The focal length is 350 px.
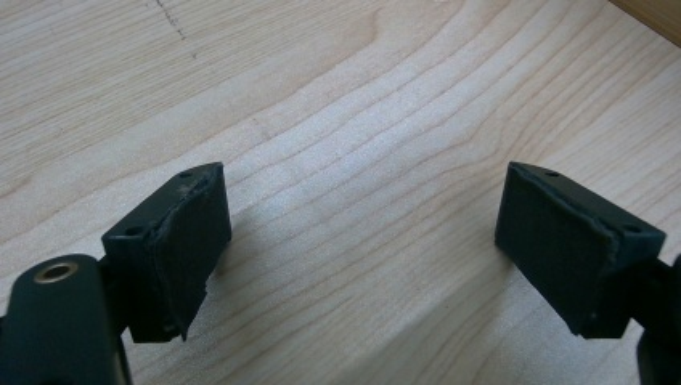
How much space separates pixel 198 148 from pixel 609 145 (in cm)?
13.6

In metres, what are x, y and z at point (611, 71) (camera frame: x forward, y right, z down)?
(0.129, 0.101, -0.045)

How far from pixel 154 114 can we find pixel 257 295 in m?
0.07

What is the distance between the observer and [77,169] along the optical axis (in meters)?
0.11

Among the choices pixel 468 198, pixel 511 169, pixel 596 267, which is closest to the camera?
pixel 596 267

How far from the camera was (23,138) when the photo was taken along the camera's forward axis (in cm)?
11.3

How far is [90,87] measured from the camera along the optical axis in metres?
0.12

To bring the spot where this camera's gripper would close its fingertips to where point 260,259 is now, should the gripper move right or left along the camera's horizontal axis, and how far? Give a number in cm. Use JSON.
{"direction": "left", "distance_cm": 3.2}

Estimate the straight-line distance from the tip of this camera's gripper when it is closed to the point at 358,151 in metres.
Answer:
0.02

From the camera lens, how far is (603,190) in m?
0.11

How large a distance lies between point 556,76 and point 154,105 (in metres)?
0.14

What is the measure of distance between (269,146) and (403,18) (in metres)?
0.08

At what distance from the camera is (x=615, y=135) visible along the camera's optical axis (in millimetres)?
117

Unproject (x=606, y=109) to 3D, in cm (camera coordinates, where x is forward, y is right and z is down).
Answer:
(12.2, 9.3, -2.9)

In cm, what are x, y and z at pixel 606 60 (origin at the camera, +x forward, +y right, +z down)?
(13.1, 10.1, -5.1)

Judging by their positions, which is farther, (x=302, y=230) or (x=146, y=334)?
(x=302, y=230)

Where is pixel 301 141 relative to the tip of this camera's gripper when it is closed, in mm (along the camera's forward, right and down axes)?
(2, -23, -19)

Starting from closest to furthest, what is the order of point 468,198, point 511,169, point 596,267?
point 596,267, point 511,169, point 468,198

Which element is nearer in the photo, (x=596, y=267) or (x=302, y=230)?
(x=596, y=267)

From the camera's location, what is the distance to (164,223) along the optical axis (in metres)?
0.06

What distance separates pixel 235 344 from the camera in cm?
8.9

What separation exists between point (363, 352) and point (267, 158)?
64mm

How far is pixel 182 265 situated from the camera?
68 mm

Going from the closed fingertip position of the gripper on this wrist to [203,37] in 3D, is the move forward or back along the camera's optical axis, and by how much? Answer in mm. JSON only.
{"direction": "forward", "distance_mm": 21}

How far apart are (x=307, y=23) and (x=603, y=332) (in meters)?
0.13

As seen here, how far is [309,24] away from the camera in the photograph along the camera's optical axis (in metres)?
0.14

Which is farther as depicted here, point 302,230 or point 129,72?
point 129,72
